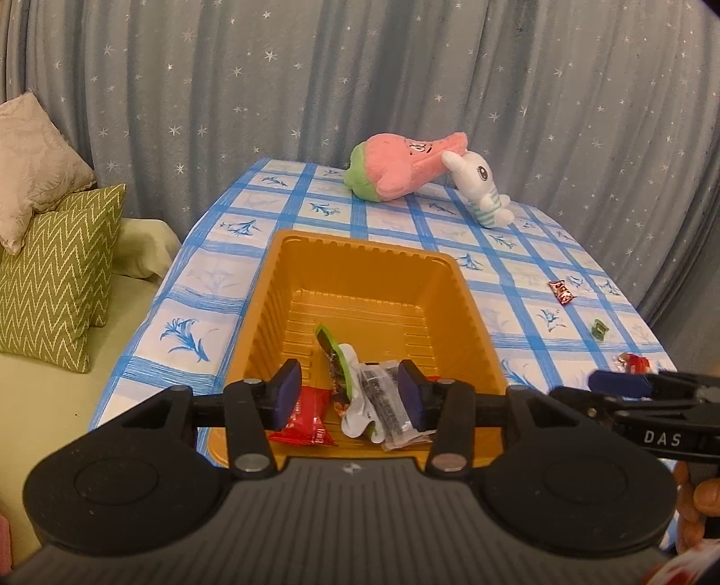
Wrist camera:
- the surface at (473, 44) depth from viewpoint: 59.7 cm.
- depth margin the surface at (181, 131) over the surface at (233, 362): 52.6 cm.
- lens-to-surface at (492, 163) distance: 81.1 cm.
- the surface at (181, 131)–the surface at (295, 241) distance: 65.0 cm.
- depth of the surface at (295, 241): 37.1 cm.
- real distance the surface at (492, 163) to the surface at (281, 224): 62.0 cm.
